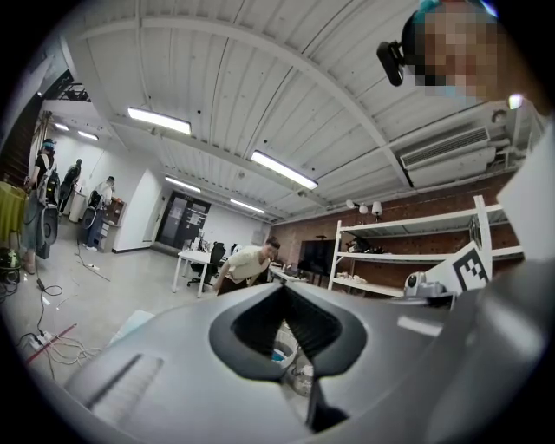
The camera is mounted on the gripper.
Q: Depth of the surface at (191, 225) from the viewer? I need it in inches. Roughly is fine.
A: 183 inches
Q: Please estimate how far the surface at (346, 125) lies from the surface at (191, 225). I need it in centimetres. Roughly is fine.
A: 570 centimetres
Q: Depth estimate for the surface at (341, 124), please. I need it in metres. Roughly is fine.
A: 1.33 metres
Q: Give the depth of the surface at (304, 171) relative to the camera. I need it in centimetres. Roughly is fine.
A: 245 centimetres
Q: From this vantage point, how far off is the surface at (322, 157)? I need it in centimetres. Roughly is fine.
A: 199 centimetres
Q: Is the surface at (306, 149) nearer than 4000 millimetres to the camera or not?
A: yes
